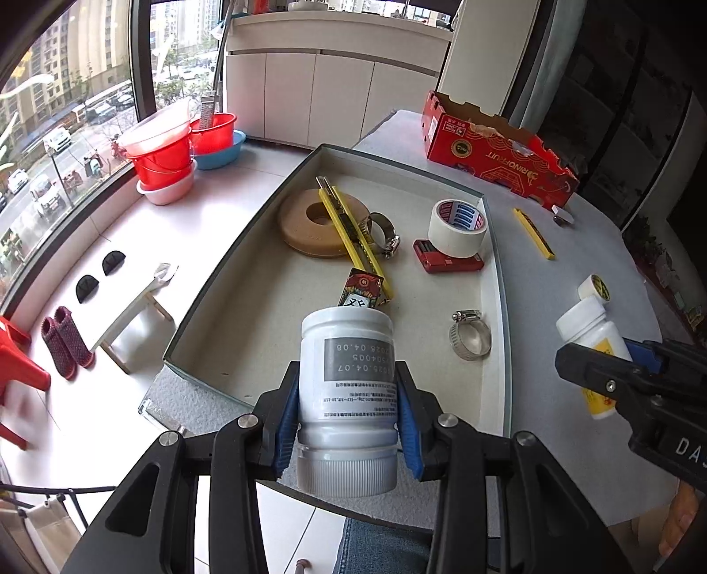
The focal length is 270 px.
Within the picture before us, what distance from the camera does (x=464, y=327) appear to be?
20.5 centimetres

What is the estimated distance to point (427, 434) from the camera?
7.4cm

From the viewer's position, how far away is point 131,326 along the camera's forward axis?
68.8cm

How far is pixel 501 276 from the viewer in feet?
0.66

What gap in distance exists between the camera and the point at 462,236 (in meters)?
0.21

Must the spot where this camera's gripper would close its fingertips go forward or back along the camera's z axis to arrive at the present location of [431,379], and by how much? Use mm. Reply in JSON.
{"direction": "forward", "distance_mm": 47}

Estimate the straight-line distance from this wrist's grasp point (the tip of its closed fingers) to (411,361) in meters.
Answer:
0.07

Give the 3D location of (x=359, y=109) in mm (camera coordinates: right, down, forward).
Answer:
(57, -909, 1053)

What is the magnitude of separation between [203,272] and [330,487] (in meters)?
0.94

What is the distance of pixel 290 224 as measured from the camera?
0.22 meters

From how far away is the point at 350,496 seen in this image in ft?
0.24

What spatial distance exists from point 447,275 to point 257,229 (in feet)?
0.56

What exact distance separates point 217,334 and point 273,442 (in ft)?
0.40

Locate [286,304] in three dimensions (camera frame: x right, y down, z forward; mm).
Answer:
(-43, 2, 192)

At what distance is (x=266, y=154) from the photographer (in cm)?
134.0

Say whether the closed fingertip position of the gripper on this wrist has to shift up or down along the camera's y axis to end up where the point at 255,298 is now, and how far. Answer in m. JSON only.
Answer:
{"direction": "up", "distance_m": 0.037}

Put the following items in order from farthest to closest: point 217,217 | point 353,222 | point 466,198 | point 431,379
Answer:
point 217,217
point 466,198
point 353,222
point 431,379

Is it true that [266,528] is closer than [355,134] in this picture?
Yes

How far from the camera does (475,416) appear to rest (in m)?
0.17

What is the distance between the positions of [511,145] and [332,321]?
1.418 ft

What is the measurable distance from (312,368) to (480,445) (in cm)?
6.2

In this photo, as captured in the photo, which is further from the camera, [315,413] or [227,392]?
[227,392]

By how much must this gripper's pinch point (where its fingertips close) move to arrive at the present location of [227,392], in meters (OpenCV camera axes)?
(-0.075, 0.022, 0.022)

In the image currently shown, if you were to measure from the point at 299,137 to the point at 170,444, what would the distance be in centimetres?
154.8

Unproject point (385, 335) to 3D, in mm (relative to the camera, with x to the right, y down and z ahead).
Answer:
(15, 13, 103)

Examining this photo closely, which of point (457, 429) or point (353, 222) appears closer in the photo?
point (457, 429)

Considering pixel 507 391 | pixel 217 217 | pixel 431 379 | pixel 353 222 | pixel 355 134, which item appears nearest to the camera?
pixel 507 391
